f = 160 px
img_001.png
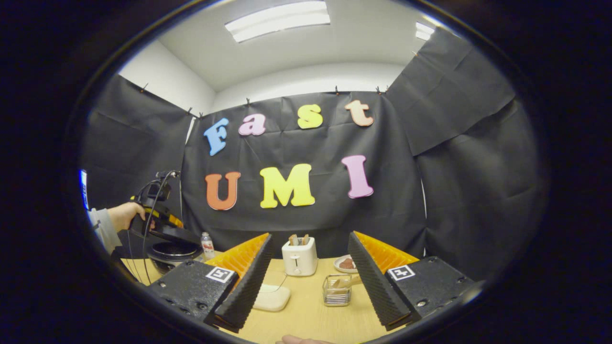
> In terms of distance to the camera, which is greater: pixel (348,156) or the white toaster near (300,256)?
pixel (348,156)
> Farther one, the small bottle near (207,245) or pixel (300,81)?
pixel (300,81)
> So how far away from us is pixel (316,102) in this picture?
1222 millimetres
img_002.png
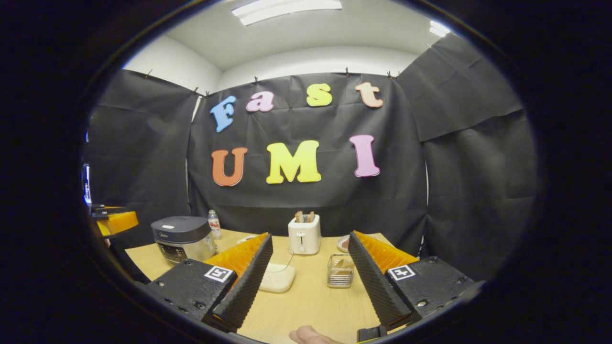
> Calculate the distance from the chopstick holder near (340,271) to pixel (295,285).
156 millimetres
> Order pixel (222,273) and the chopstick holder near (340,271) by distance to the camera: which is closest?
pixel (222,273)
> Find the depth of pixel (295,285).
366 millimetres
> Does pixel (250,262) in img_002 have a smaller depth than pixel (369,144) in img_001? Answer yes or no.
yes
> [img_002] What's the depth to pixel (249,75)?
1392 millimetres
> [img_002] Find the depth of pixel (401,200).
855 millimetres
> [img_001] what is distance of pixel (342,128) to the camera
1095 millimetres
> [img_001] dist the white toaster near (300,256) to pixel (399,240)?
675 millimetres
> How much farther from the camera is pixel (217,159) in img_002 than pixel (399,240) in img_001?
270 millimetres
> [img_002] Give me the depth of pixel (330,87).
1067 millimetres
